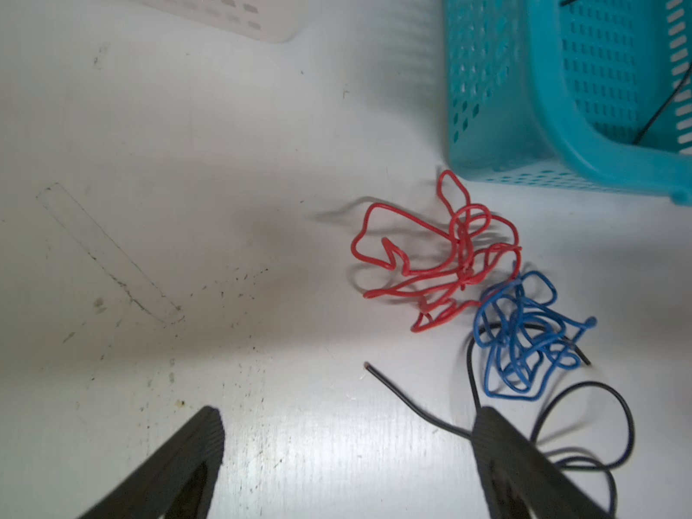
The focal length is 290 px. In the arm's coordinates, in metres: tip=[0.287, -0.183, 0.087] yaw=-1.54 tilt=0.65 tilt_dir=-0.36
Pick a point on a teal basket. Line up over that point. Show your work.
Teal basket: at (562, 78)
Going straight down, the gripper lands at: (313, 368)
Offset right in the picture ≈ 0.058 m
Offset up in the picture ≈ 0.100 m
Picture right, in the arm's axes = (cos(yaw), sin(yaw)) = (cos(-1.54), sin(-1.54)) = (0.031, -1.000)
Picture up, in the arm's axes = (-sin(yaw), cos(yaw)) = (1.000, 0.031)
Move = offset right × picture right + offset up × picture up = 0.058 × (0.031, -1.000) + 0.100 × (1.000, 0.031) = (0.102, -0.055) m
Goal = tip + move = (0.287, -0.183) + (0.102, -0.055) = (0.389, -0.238) m
Distance to move = √(0.102² + (-0.055)²) = 0.116 m
Lined up already (within 0.02 m)? 0.116 ≥ 0.02, so no
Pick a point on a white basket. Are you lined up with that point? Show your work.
White basket: at (267, 20)
Going straight down, the gripper lands at: (313, 368)
Offset right in the picture ≈ -0.031 m
Offset up in the picture ≈ 0.194 m
Picture right, in the arm's axes = (cos(yaw), sin(yaw)) = (cos(-1.54), sin(-1.54)) = (0.031, -1.000)
Picture up, in the arm's axes = (-sin(yaw), cos(yaw)) = (1.000, 0.031)
Move = offset right × picture right + offset up × picture up = -0.031 × (0.031, -1.000) + 0.194 × (1.000, 0.031) = (0.193, 0.037) m
Goal = tip + move = (0.287, -0.183) + (0.193, 0.037) = (0.480, -0.146) m
Distance to move = √(0.193² + 0.037²) = 0.197 m
Lined up (within 0.02 m)? 0.197 ≥ 0.02, so no
